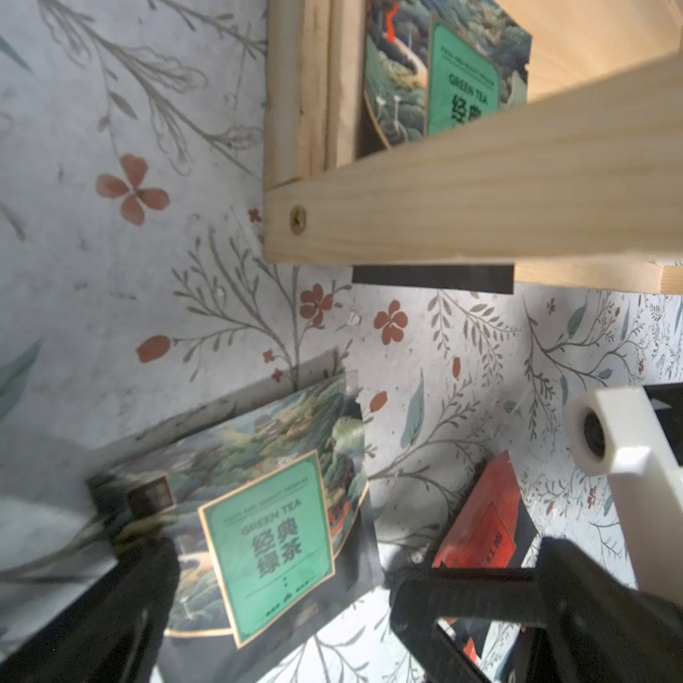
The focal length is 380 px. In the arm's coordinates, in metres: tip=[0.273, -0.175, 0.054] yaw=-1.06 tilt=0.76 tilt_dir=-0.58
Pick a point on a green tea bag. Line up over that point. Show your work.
Green tea bag: pixel (273, 533)
Going straight down, the gripper lands at: (275, 493)
Gap right in the image: about -0.002 m
Gap up in the image: about -0.013 m
Image right, in the arm's axes = (cos(yaw), sin(yaw)) = (cos(-1.06), sin(-1.06)) = (0.489, -0.872)
Image up, in the arm's axes = (-sin(yaw), cos(yaw)) = (0.872, 0.489)
Move = gap right * image right + gap up * image up = -0.002 * (0.489, -0.872) + (-0.013) * (0.872, 0.489) = (-0.012, -0.005) m
Target = tip + move = (0.273, -0.175) + (-0.012, -0.005) = (0.261, -0.180) m
Length of the move = sqrt((-0.012)^2 + (-0.005)^2) = 0.013 m
Lined up to begin with (within 0.02 m)? 0.013 < 0.02, so yes
